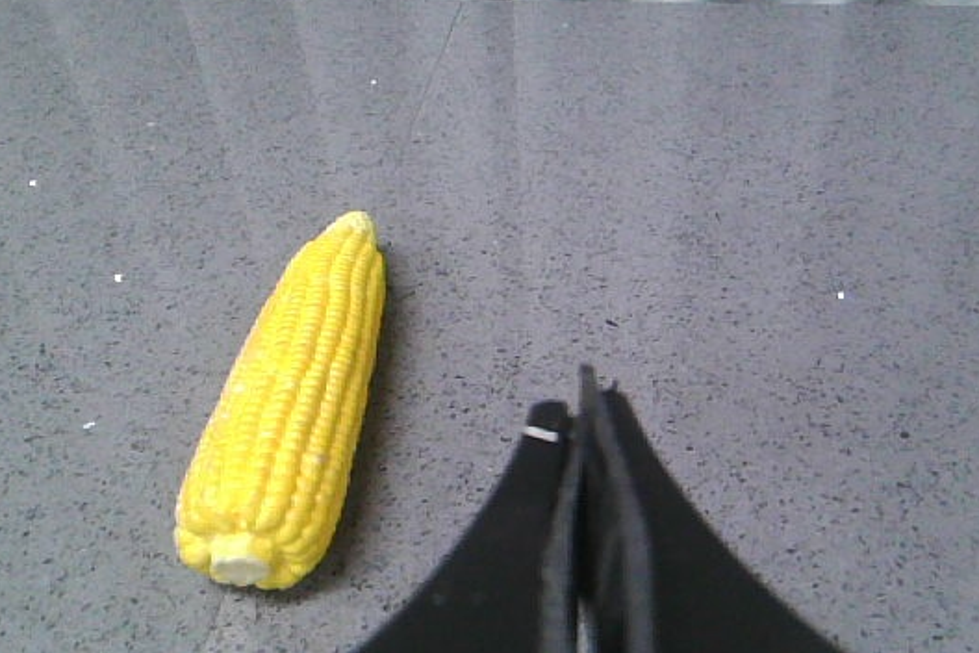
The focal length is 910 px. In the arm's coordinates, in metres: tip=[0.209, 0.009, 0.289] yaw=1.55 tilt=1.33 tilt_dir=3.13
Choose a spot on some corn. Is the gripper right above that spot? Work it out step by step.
Corn: pixel (262, 494)
Where the gripper would land: below the picture
Offset right in the picture ≈ -0.103 m
Offset up in the picture ≈ 0.105 m
Picture right, in the arm's axes = (cos(yaw), sin(yaw)) = (cos(1.55), sin(1.55)) = (0.021, 1.000)
Picture up, in the arm's axes = (-sin(yaw), cos(yaw)) = (-1.000, 0.021)
Move = offset right * picture right + offset up * picture up = -0.103 * (0.021, 1.000) + 0.105 * (-1.000, 0.021) = (-0.107, -0.101) m
Goal = tip + move = (0.209, 0.009) + (-0.107, -0.101) = (0.102, -0.092) m
Distance to move = sqrt((-0.107)^2 + (-0.101)^2) = 0.147 m
Lined up (within 0.02 m)? 0.147 >= 0.02, so no
